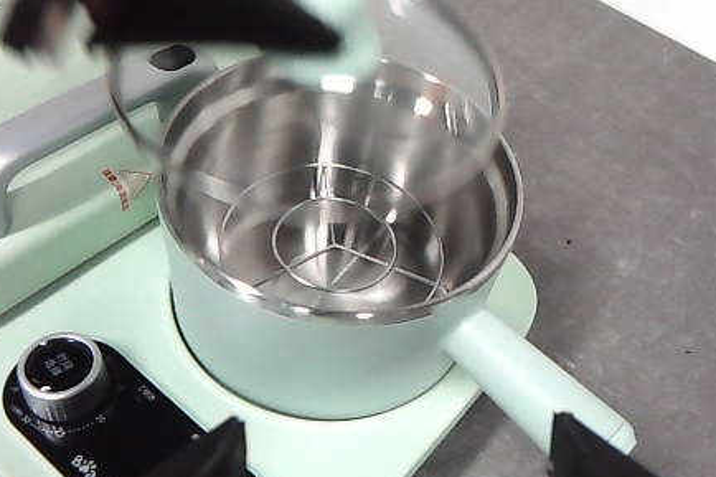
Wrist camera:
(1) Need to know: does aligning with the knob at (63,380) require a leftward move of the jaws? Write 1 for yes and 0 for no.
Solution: 1
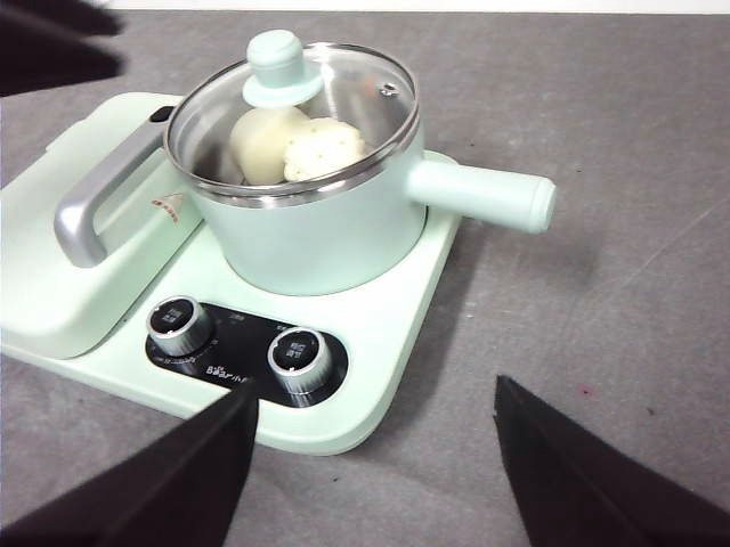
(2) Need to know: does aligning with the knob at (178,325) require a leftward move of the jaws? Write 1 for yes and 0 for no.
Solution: 1
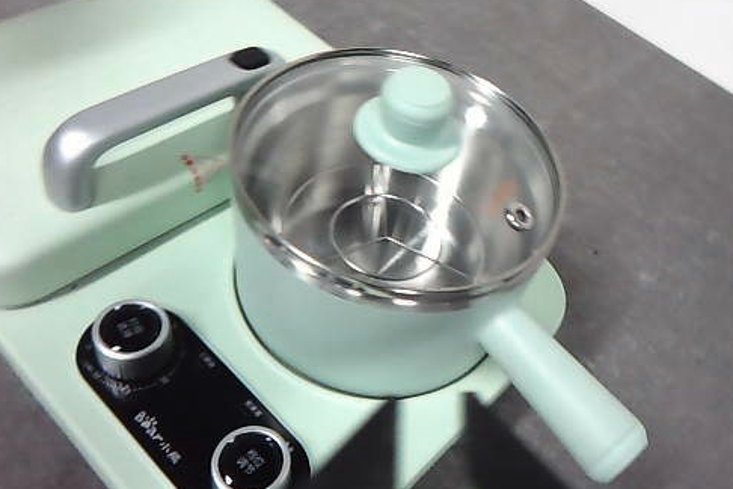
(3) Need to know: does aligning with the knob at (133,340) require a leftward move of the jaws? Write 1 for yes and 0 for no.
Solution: 1
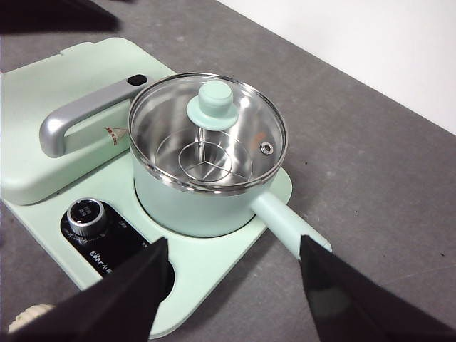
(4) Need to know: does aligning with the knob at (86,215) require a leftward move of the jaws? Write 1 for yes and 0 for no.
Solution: 1
